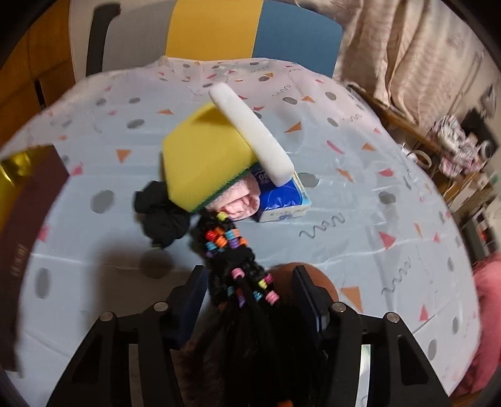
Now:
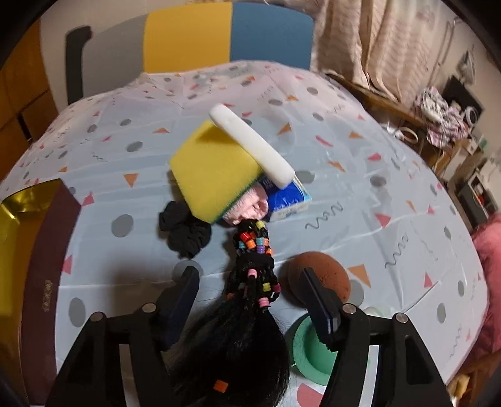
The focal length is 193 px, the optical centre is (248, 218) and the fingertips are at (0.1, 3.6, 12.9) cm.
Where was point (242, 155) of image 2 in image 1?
[235, 139]
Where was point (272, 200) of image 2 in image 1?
[265, 198]
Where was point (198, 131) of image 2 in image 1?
[198, 111]
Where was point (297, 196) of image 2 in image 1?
[295, 197]
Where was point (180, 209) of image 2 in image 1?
[158, 190]
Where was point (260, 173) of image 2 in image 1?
[253, 162]
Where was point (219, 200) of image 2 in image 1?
[201, 186]
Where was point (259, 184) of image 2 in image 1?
[253, 177]
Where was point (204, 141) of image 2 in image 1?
[201, 122]
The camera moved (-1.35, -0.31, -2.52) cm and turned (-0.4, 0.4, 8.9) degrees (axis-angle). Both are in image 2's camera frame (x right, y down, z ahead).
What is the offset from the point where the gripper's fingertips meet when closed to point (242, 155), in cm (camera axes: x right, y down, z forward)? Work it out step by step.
Match in image 1: (235, 139)
Lens distortion: small
With the camera's turn undone = (235, 139) rotated by (0.4, -0.4, -8.9) degrees = (221, 140)
Parallax in x = 221 - 242 = -21 px
Pixels from centre = 221 - 248 = -27 px
Depth = (focal length × move right - pixels from centre × move ahead) / parallax = (193 × (-1.35) - (-27) × (-2.52)) / (-21) = (-260.55 - 68.04) / (-21) = -328.59 / (-21) = 15.6 cm
Right of the camera ≈ -0.6 cm
Down from the camera ≈ -5.3 cm
From the fingertips = (right, down, depth) - fingertips = (-0.6, -5.3, 15.6) - (0.1, 3.6, 12.9) = (-0.7, -8.9, 2.7) cm
Between the fingers? no
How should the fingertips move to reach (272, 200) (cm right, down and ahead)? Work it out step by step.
Match in image 1: (265, 198)
Lens distortion: small
With the camera's turn undone = (265, 198) rotated by (0.4, -0.4, -8.9) degrees = (260, 194)
Parallax in x = 260 - 272 = -12 px
Pixels from centre = 260 - 248 = 12 px
Depth = (focal length × move right - pixels from centre × move ahead) / parallax = (193 × (-1.35) - 12 × (-2.52)) / (-12) = (-260.55 - (-30.24)) / (-12) = -230.31 / (-12) = 19.2 cm
Right of the camera = (x - centre x) × depth / focal length = (272 - 248) × 19.2 / 193 = 2.4 cm
Down from the camera = (y - centre y) × depth / focal length = (200 - 218) × 19.2 / 193 = -1.8 cm
From the fingertips = (right, down, depth) - fingertips = (2.4, -1.8, 19.2) - (0.1, 3.6, 12.9) = (2.3, -5.4, 6.3) cm
Between the fingers? no
